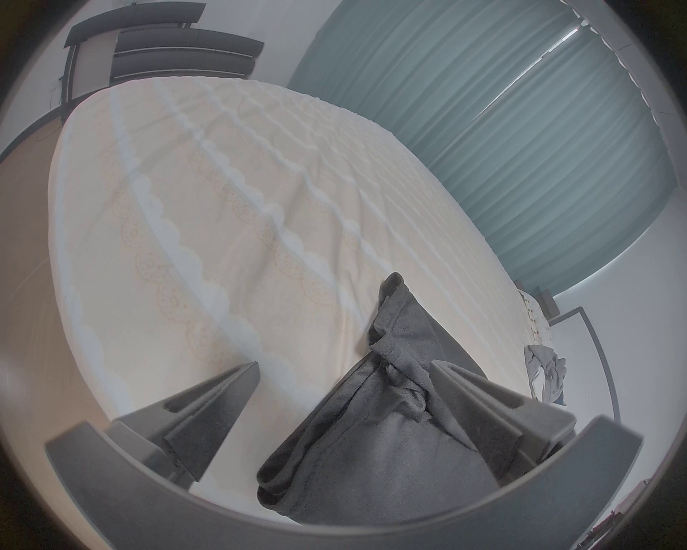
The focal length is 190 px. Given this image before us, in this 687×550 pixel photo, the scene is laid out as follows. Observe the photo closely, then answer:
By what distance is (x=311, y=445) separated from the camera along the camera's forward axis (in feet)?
0.246

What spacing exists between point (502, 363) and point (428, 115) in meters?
1.623

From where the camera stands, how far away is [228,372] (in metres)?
0.071

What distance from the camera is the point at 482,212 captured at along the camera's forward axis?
1.226 meters

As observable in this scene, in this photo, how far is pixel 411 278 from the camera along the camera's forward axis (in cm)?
22.5

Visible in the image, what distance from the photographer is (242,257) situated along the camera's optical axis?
0.378 feet

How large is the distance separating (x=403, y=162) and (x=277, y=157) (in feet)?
1.877

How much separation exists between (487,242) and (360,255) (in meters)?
1.678

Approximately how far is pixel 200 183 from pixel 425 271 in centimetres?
28.2

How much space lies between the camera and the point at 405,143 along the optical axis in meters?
1.264

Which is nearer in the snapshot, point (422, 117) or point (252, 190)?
point (252, 190)

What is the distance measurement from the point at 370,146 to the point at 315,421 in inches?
23.08

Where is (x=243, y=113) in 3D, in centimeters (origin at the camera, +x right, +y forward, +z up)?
(-14.5, 20.0, 23.8)

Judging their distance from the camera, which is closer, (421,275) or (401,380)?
(401,380)

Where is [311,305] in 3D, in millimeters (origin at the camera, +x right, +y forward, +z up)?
(-22, 131, -22)

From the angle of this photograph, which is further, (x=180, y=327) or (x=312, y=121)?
(x=312, y=121)

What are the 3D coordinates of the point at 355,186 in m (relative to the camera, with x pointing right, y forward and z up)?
(0.019, 0.252, 0.127)

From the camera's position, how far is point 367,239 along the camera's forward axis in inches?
8.30

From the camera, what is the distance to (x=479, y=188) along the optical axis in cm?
115.1

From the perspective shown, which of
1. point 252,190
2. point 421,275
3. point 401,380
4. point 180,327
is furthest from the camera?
point 421,275

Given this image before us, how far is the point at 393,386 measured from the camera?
4.54 inches

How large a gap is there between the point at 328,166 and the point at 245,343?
0.246 m

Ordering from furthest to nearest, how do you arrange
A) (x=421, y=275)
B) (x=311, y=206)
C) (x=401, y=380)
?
(x=421, y=275) > (x=311, y=206) > (x=401, y=380)
